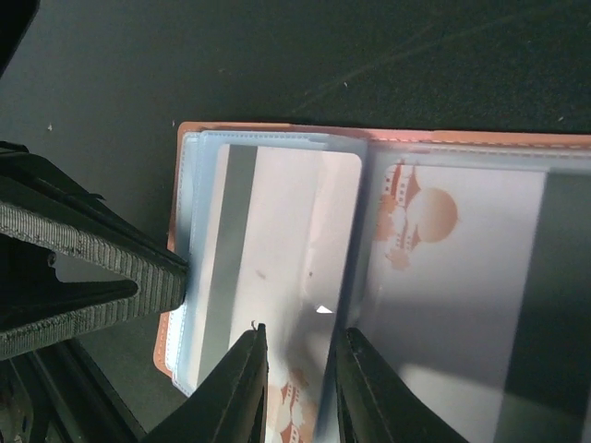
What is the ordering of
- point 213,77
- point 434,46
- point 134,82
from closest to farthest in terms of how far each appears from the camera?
point 434,46 → point 213,77 → point 134,82

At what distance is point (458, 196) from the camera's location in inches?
3.13

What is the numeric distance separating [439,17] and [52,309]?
14.8 cm

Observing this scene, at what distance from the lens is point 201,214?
127mm

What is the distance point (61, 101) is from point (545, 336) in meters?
0.295

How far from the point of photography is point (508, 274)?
0.073m

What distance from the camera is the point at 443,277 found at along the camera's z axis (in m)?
0.080

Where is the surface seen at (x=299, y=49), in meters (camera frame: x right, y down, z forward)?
(0.003, -0.057, 0.119)

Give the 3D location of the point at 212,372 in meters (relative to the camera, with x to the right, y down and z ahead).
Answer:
(-0.015, 0.028, 0.068)

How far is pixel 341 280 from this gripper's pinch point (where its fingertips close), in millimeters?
21

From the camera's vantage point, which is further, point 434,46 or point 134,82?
point 134,82

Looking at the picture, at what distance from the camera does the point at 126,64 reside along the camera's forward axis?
7.58 inches

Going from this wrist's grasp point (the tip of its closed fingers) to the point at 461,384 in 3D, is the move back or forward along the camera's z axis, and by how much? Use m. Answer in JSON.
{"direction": "back", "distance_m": 0.018}

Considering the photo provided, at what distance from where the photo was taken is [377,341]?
89mm

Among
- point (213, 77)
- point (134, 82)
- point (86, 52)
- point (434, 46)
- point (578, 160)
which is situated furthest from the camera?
point (86, 52)

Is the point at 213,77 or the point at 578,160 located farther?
the point at 213,77

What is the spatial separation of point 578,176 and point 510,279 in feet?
0.076

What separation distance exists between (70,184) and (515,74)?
14.4 centimetres

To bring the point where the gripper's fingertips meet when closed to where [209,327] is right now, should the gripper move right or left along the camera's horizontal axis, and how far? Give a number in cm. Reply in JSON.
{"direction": "left", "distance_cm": 3.0}

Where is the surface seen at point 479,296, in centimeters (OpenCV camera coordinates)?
(4.0, 1.6, 7.6)

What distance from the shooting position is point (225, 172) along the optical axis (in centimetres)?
12.0

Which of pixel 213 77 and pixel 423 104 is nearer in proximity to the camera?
pixel 423 104

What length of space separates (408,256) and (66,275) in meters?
0.218

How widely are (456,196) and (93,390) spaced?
0.706 ft

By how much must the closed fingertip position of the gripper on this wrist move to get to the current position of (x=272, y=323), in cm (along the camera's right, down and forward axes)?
(-0.8, -0.4, 1.0)

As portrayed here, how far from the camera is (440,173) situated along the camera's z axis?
3.23 inches

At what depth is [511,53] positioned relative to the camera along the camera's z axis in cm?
8.1
